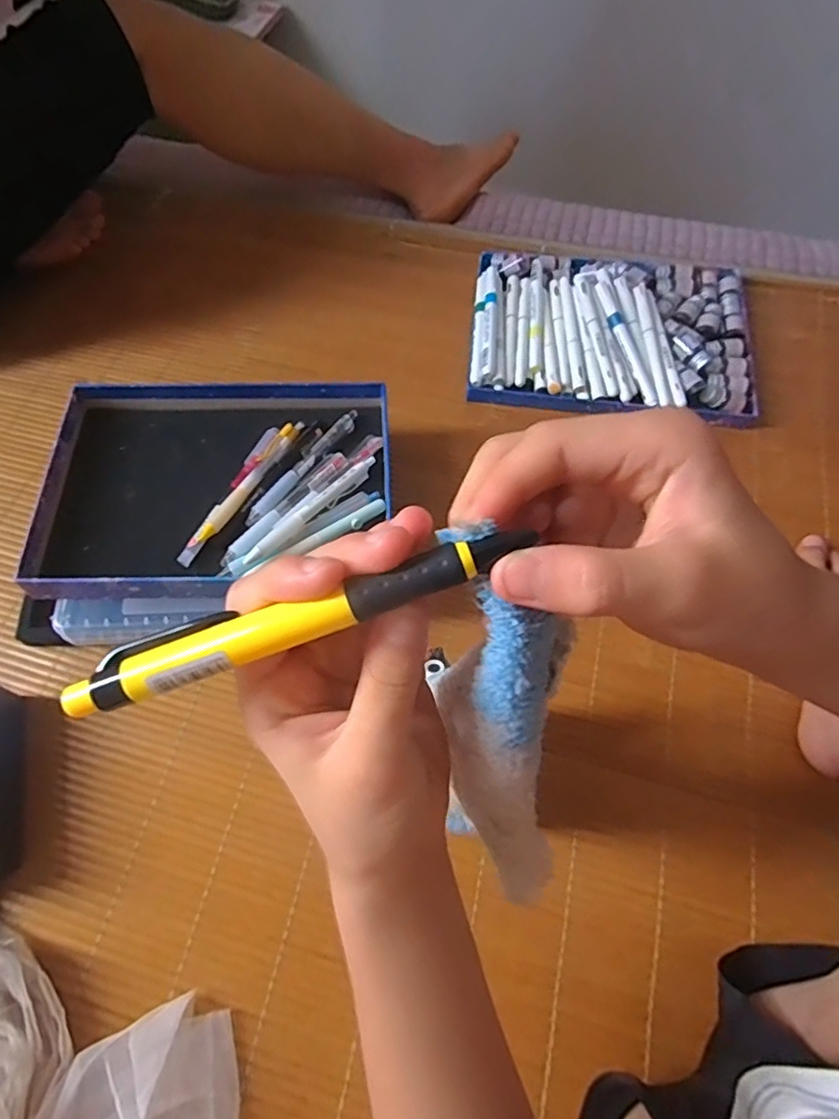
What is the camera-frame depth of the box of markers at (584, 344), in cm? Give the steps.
Edges: (471, 325), (751, 350)
Actual size across the view ≈ 29.1 cm
Size in the image = √((751 − 471)² + (350 − 325)²) = 281 px
Focal length ≈ 590 px
Depth = focal length × actual size ÷ size in the image = 590 × 29.1 ÷ 281 = 61.1 cm
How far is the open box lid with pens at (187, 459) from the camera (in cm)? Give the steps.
Edges: (36, 501), (392, 496)
Actual size across the view ≈ 28.8 cm
Size in the image = √((392 − 36)² + (501 − 496)²) = 356 px
Depth = focal length × actual size ÷ size in the image = 590 × 28.8 ÷ 356 = 47.7 cm
